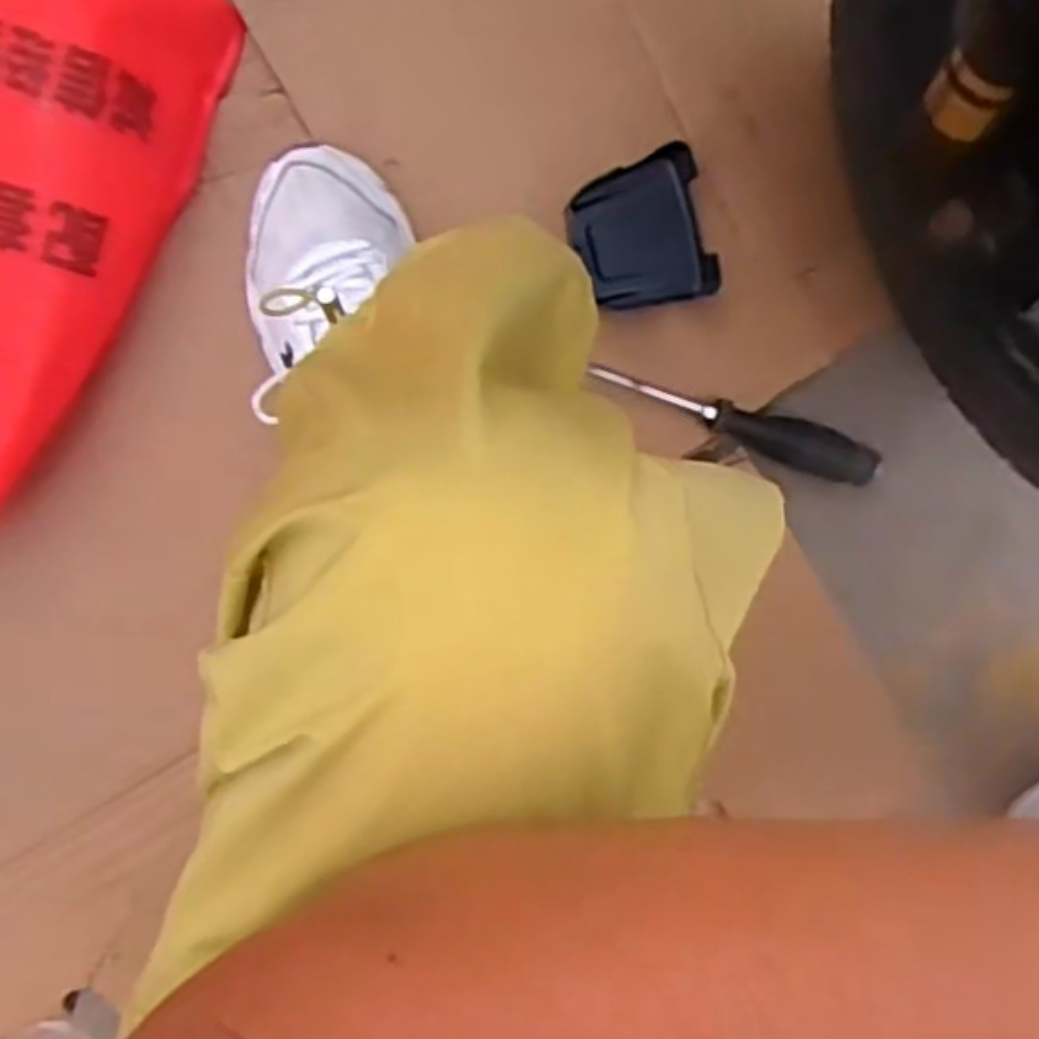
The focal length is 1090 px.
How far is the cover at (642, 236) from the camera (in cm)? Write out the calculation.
Edge pixels: (664, 144), (700, 299)
Real size parallel to the image plane ≈ 9.9 cm
Size in pixels = √((700 − 664)² + (299 − 144)²) = 159 px
Distance from the camera = focal length × real size ÷ size in pixels = 1090 × 9.9 ÷ 159 = 67.9 cm
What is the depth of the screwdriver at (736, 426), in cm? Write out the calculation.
Edge pixels: (589, 374), (880, 463)
Real size parallel to the image plane ≈ 19.7 cm
Size in pixels = √((880 − 589)² + (463 − 374)²) = 304 px
Distance from the camera = focal length × real size ÷ size in pixels = 1090 × 19.7 ÷ 304 = 70.6 cm
